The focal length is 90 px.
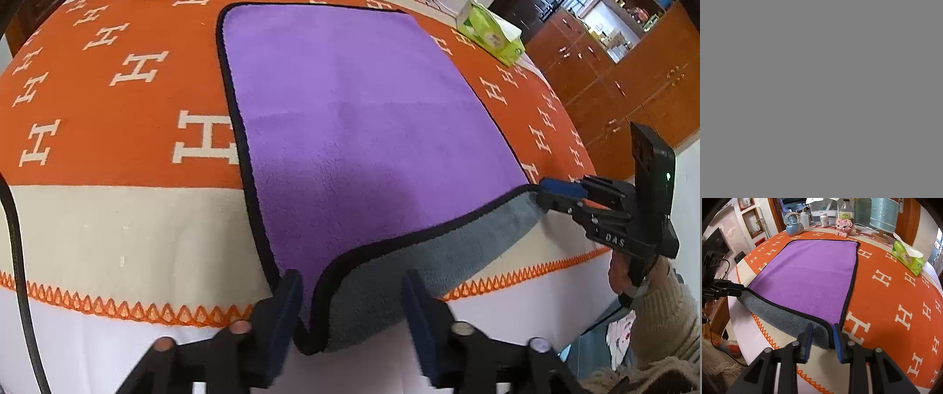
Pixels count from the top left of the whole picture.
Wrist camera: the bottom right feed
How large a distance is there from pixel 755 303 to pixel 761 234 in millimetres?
1761

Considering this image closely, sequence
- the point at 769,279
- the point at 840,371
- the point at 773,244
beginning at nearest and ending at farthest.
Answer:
the point at 840,371, the point at 769,279, the point at 773,244

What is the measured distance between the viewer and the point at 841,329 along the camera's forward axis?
142mm

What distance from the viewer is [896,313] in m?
0.141

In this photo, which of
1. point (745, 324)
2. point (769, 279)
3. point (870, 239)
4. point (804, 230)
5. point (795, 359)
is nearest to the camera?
point (795, 359)

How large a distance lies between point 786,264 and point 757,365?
259mm

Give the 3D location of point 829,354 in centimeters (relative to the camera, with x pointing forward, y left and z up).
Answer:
(12.5, -1.1, -8.2)

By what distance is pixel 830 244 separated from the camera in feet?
0.900

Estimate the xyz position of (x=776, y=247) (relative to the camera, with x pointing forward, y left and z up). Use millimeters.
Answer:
(351, 224, 265)

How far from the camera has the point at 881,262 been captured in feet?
0.721

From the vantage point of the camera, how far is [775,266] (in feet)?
0.814

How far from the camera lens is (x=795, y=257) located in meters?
0.255

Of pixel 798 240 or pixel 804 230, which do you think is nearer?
pixel 798 240

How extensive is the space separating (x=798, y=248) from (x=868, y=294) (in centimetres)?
28.1

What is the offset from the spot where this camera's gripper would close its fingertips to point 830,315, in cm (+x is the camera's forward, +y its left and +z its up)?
(2.4, -1.2, 1.4)

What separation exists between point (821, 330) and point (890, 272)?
0.235 m

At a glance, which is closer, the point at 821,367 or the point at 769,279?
the point at 821,367

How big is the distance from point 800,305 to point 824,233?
40.5 centimetres

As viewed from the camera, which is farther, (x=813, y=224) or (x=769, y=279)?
(x=813, y=224)

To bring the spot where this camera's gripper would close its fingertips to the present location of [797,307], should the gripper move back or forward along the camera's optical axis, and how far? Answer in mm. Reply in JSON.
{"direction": "forward", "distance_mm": 37}

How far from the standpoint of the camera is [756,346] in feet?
0.448

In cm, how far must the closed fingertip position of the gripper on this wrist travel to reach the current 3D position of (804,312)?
4.8

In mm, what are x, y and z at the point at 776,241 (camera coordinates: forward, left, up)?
(405, 276, 350)

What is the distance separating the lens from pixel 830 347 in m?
0.124

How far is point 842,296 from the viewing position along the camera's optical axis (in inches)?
6.67

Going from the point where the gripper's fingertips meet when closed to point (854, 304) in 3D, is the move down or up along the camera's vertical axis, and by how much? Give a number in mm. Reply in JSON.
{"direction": "up", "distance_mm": 30}

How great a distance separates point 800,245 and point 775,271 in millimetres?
154
